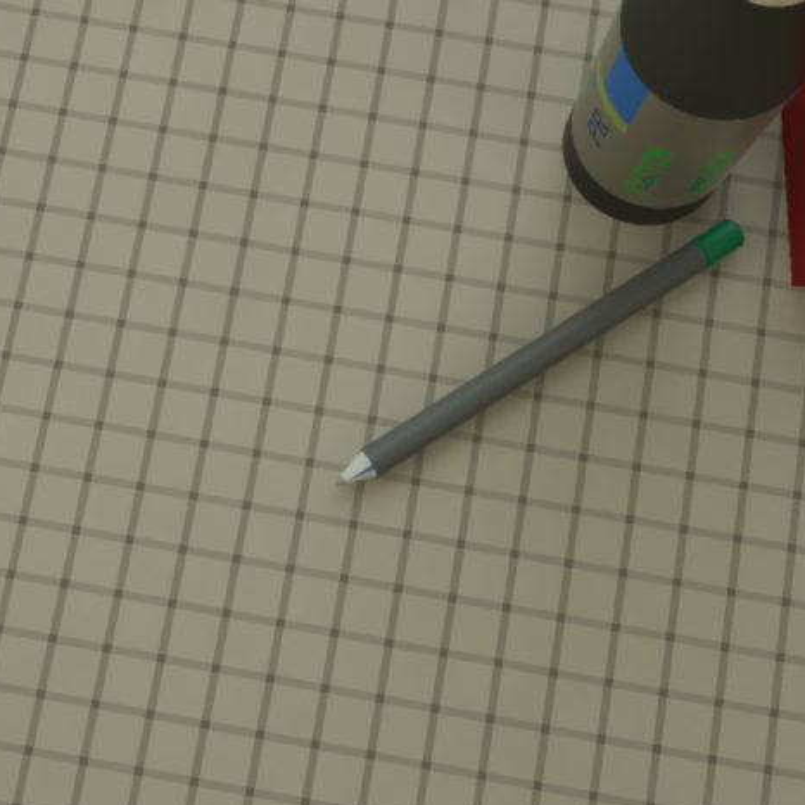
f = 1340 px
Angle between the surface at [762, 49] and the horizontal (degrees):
65°
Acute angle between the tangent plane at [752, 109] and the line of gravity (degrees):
0°
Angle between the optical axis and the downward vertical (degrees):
13°
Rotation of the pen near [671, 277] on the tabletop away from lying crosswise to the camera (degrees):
33°
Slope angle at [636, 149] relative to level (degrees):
90°
